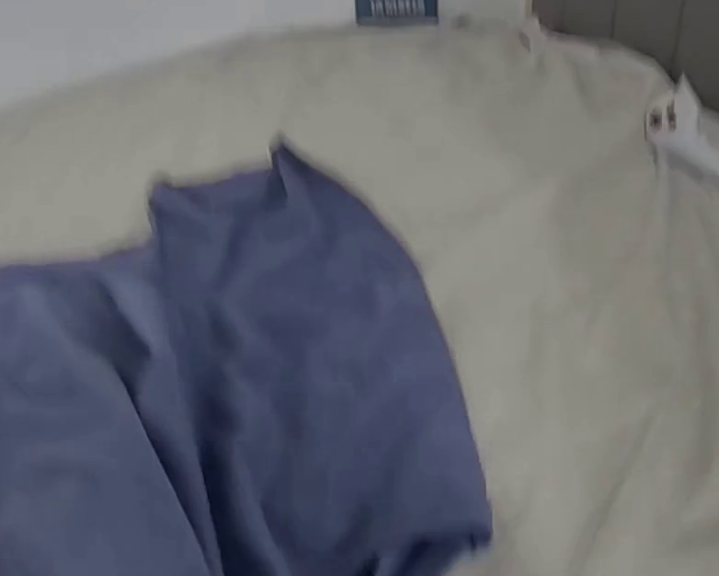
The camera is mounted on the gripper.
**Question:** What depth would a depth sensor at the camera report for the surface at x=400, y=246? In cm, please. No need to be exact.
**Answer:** approximately 35 cm

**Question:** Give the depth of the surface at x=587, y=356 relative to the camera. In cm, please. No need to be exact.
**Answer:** approximately 29 cm

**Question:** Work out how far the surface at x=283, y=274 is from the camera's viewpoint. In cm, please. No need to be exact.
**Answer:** approximately 33 cm

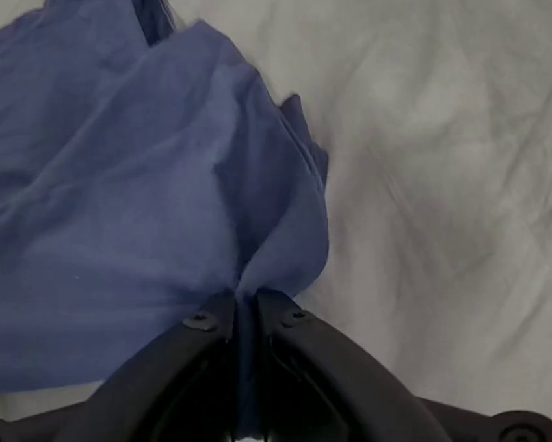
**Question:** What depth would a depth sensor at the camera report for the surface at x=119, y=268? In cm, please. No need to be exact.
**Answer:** approximately 17 cm

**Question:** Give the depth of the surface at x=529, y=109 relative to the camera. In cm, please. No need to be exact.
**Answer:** approximately 16 cm

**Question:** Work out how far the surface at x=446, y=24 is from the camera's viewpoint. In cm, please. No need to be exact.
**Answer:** approximately 19 cm

